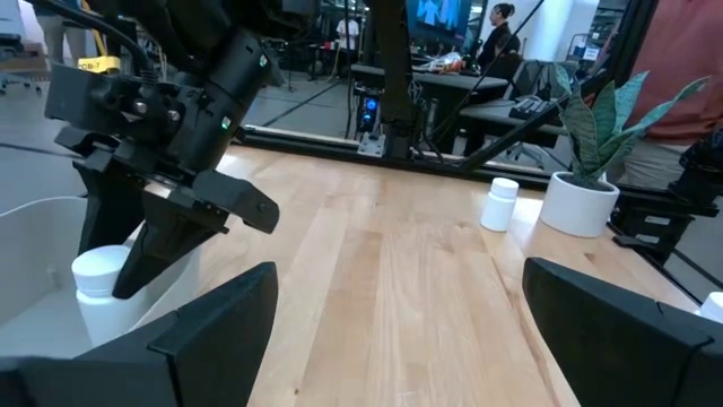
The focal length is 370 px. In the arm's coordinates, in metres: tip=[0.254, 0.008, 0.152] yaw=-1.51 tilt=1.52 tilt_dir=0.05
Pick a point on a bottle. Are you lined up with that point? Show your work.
Bottle: pixel (105, 284)
Where the gripper would land if it went straight down: below the picture
Offset right in the picture ≈ -0.165 m
Offset up in the picture ≈ 0.101 m
Picture right, in the arm's axes = (cos(yaw), sin(yaw)) = (cos(-1.51), sin(-1.51)) = (0.061, -0.998)
Picture up, in the arm's axes = (-sin(yaw), cos(yaw)) = (0.998, 0.061)
Move = offset right · picture right + offset up · picture up = -0.165 · (0.061, -0.998) + 0.101 · (0.998, 0.061) = (0.091, 0.171) m
Goal = tip + move = (0.254, 0.008) + (0.091, 0.171) = (0.345, 0.179) m
Length of the move = √(0.091² + 0.171²) = 0.194 m
Lined up (within 0.02 m)? 0.194 ≥ 0.02, so no
